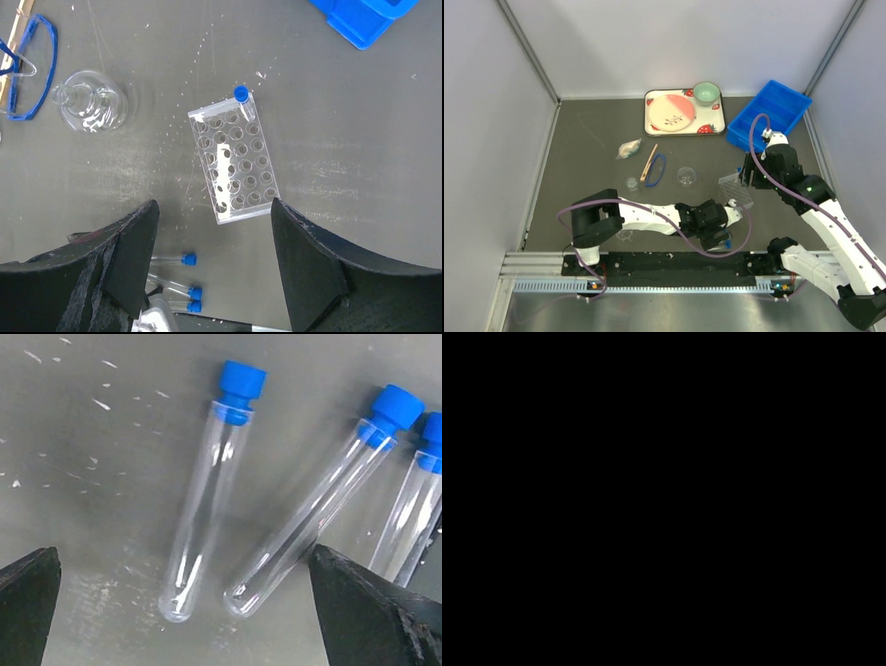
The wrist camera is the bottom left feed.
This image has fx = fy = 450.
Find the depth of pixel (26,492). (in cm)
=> 14.8 cm
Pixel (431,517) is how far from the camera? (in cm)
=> 15.0 cm
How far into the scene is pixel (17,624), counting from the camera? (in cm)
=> 10.9 cm
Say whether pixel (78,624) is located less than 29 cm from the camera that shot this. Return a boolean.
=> true
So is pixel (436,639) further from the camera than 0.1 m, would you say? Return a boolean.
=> false
